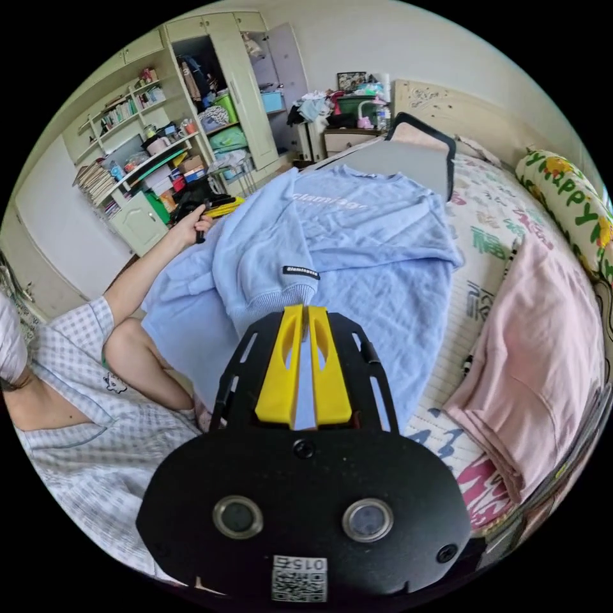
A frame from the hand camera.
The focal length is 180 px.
please estimate depth for the surface at (456, 324)
Roughly is fine.
19 cm
How far away from the viewer does the surface at (295, 154) sit? Roughly is fine.
190 cm
Work out how far the surface at (378, 172) is from the camera's viewpoint. Roughly is fine.
45 cm
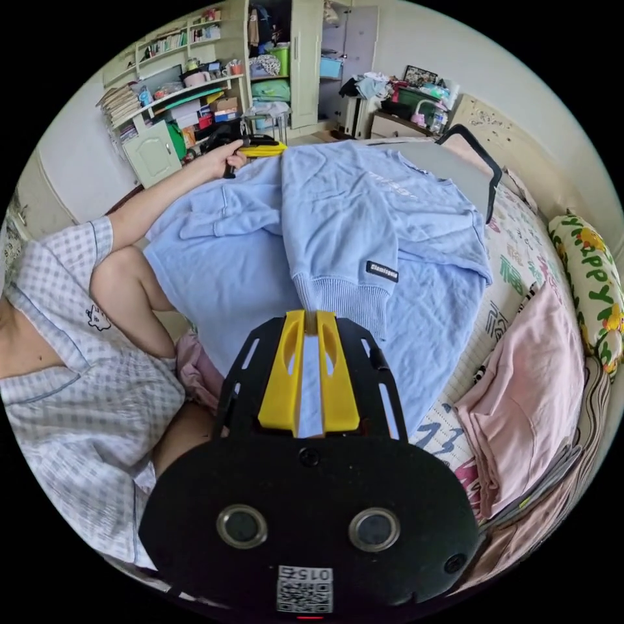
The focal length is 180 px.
please estimate depth for the surface at (321, 185)
Roughly is fine.
27 cm
How far away from the viewer does the surface at (306, 160) sit? Roughly is fine.
31 cm
Work out how far the surface at (345, 232) is from the camera's viewpoint. Roughly is fine.
21 cm
